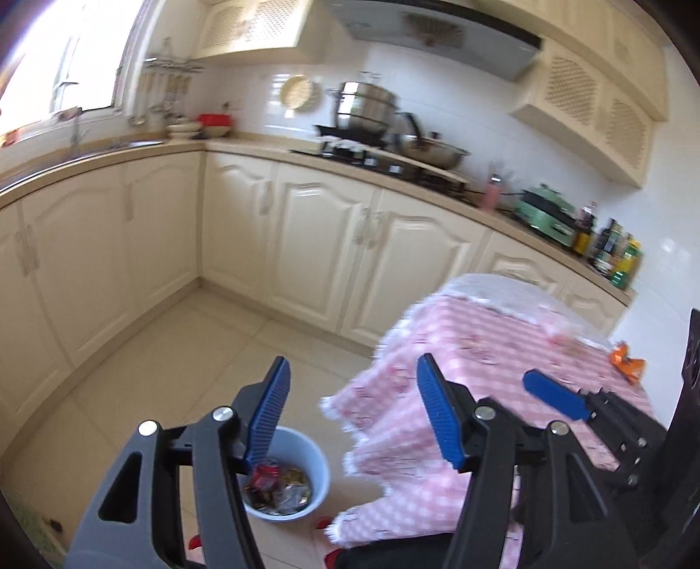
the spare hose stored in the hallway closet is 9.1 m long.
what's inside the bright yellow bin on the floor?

the bin is actually light blue, and it has what looks like some trash and wrappers in it.

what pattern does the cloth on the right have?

it has a pink and white checkered pattern with a fringed or frilly edge.

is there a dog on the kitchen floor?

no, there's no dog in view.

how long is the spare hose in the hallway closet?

the spare hose is 9.1 m long.

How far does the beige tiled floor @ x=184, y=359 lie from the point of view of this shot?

37.1 inches

